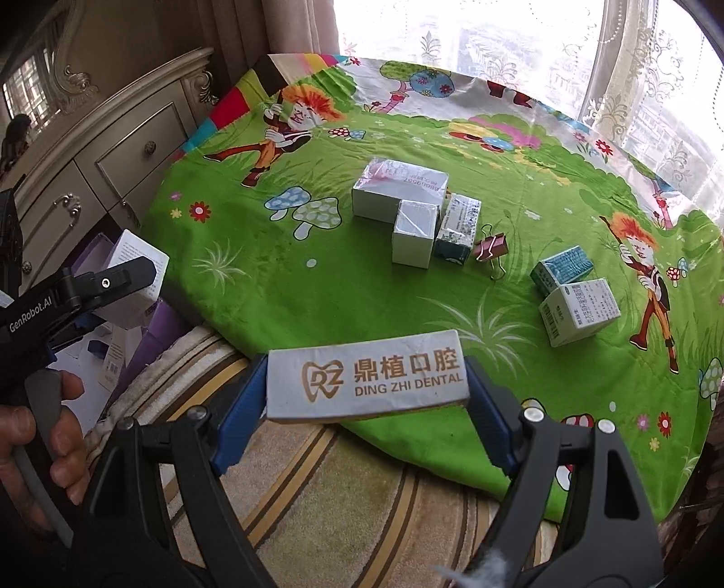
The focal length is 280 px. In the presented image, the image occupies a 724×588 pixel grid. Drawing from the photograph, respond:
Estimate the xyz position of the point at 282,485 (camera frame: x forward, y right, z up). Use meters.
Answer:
(0.126, -0.050, -0.121)

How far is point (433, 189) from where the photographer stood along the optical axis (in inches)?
10.21

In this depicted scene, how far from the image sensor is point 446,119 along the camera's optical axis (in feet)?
1.45

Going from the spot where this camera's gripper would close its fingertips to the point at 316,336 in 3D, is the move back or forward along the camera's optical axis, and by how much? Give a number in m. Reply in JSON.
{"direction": "forward", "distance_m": 0.085}

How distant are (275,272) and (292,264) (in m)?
0.02

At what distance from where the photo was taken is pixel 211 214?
300mm

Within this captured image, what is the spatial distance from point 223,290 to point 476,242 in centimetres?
24.4

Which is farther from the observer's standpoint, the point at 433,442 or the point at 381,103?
the point at 381,103

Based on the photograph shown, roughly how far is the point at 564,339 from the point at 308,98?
52.2 centimetres

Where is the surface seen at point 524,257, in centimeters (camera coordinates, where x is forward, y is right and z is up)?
(25.2, 16.2, 2.4)

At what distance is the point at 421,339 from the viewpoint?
0.346 ft

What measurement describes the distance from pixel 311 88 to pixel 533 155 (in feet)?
1.36

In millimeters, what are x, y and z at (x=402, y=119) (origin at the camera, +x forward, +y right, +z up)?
(438, 65, 291)

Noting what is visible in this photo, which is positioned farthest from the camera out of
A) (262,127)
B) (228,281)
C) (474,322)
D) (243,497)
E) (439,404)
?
(262,127)

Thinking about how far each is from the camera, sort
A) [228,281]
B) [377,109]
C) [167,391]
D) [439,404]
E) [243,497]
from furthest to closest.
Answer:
1. [377,109]
2. [228,281]
3. [167,391]
4. [243,497]
5. [439,404]

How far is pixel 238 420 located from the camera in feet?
0.25

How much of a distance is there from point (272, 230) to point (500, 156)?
0.35m

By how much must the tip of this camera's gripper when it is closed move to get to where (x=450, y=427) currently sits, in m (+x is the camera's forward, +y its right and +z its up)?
(0.039, 0.057, -0.066)

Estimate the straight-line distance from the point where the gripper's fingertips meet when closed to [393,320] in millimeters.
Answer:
94

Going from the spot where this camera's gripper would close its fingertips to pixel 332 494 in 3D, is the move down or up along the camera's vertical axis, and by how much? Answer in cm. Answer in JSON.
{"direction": "down", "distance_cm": 9.1}

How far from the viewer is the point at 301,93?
0.41 metres

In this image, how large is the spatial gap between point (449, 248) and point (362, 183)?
0.348 feet

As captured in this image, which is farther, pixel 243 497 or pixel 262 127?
pixel 262 127

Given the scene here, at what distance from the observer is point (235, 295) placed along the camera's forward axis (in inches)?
9.21

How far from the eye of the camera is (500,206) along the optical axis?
0.969 feet

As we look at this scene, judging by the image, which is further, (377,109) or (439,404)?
(377,109)

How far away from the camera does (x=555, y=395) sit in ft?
0.57
